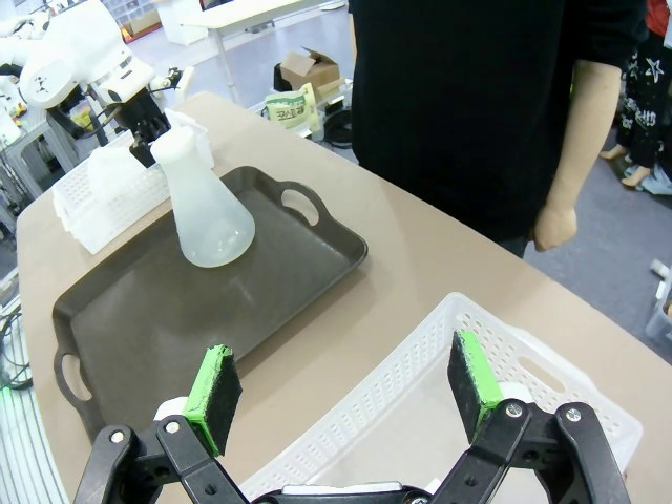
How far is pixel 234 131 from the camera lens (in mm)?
711

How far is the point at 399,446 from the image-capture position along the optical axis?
1.019 feet

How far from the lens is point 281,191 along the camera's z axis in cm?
52.4

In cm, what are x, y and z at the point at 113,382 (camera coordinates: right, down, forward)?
(-26.9, 14.8, 38.7)

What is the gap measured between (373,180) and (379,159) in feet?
0.258

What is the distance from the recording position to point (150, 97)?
49.8 centimetres

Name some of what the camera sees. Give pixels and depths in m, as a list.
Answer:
- flask [210, 210]: 0.428 m
- tray [159, 305]: 0.452 m

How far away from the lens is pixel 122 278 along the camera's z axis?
49.2 cm

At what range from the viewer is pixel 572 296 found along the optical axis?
14.78 inches

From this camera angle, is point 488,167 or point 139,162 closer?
point 488,167

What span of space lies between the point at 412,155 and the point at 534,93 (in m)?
0.213

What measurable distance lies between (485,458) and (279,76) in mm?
2496

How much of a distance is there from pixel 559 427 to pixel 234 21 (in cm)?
186.3

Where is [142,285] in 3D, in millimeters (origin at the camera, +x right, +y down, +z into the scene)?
(-269, 35, 478)

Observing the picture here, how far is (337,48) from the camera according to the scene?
3279 millimetres

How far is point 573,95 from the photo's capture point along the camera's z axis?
1.318 feet

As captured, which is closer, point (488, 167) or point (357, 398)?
point (357, 398)

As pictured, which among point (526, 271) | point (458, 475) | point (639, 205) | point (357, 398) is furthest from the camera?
point (639, 205)
